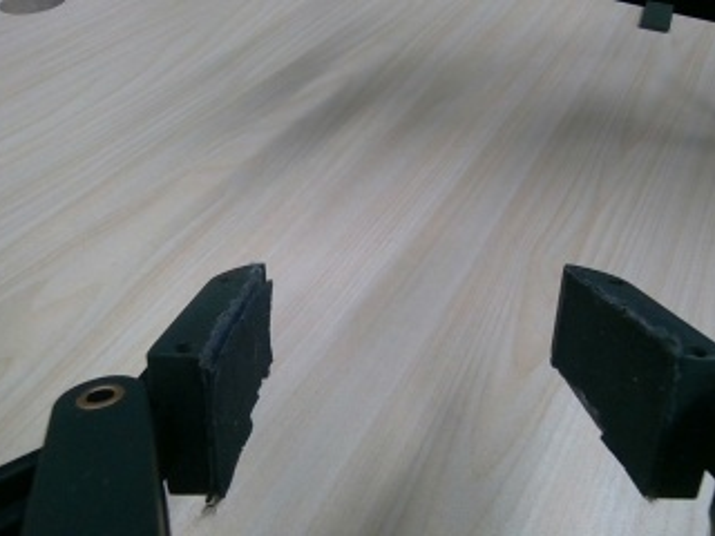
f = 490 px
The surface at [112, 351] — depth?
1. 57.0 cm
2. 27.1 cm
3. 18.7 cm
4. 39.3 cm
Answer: 3. 18.7 cm
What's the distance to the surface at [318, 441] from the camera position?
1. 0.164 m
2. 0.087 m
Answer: 1. 0.164 m
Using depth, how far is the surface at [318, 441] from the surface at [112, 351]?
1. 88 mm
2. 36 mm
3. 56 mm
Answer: 1. 88 mm
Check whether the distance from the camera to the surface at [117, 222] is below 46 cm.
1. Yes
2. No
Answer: 1. Yes
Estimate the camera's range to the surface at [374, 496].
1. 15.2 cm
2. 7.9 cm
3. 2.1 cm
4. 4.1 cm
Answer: 1. 15.2 cm
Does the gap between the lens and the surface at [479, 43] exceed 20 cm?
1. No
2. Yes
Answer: 2. Yes
